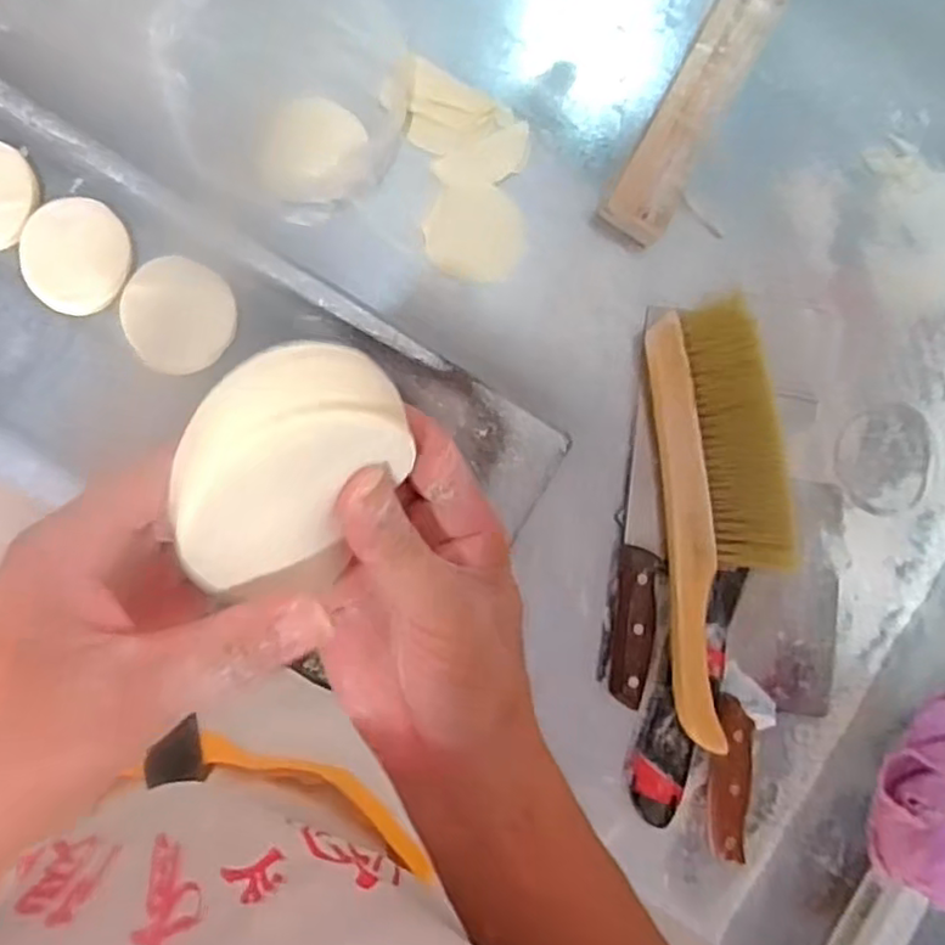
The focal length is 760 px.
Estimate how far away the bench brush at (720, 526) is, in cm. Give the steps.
Edge pixels: (684, 311), (723, 754)
Real size parallel to the image plane: about 35.5 cm
Size in the image = sqrt((723 - 684)^2 + (754 - 311)^2) = 445 px
Distance = focal length * real size / size in the image = 760 * 35.5 / 445 = 60.6 cm
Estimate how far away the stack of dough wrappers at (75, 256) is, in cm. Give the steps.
Edge pixels: (77, 196), (77, 316)
Real size parallel to the image plane: about 9.5 cm
Size in the image = 316 - 196 = 120 px
Distance = focal length * real size / size in the image = 760 * 9.5 / 120 = 60.2 cm
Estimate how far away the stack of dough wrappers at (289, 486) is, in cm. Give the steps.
Edge pixels: (292, 341), (292, 589)
Real size parallel to the image plane: about 8.4 cm
Size in the image = 589 - 341 = 248 px
Distance = focal length * real size / size in the image = 760 * 8.4 / 248 = 25.7 cm
